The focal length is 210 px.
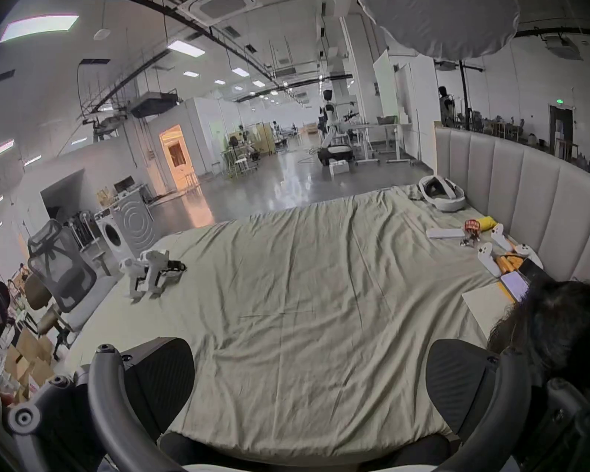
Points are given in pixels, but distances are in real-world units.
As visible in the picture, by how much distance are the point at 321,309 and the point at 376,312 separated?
146 millimetres

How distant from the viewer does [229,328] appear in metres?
0.55

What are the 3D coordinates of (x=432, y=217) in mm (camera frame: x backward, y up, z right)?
(-776, 84, 586)

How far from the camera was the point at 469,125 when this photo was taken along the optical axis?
986 millimetres

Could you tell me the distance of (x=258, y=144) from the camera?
6.79 metres

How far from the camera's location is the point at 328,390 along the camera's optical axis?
0.34 metres

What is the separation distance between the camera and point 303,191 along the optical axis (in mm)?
3207

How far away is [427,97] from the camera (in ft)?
6.89

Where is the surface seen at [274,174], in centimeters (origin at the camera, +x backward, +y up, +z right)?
(-472.5, 140.2, -47.3)

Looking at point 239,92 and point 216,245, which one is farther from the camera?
point 239,92

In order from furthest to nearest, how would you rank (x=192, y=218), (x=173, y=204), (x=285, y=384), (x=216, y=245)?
(x=173, y=204) > (x=192, y=218) > (x=216, y=245) > (x=285, y=384)

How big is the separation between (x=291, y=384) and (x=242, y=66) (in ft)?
27.13

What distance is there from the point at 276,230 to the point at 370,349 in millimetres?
717

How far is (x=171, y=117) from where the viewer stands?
586.3cm

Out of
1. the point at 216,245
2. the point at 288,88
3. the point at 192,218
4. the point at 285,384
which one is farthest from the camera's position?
the point at 288,88

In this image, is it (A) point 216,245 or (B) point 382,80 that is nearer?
(A) point 216,245

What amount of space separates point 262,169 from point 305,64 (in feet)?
14.28

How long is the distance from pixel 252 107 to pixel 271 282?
765.3 centimetres

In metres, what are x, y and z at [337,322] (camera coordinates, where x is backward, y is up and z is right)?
(-0.491, -0.215, 0.105)

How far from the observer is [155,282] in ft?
2.61

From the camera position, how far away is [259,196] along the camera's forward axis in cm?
354.7

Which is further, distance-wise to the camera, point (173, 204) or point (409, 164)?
point (173, 204)

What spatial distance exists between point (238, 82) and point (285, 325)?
8.26 meters
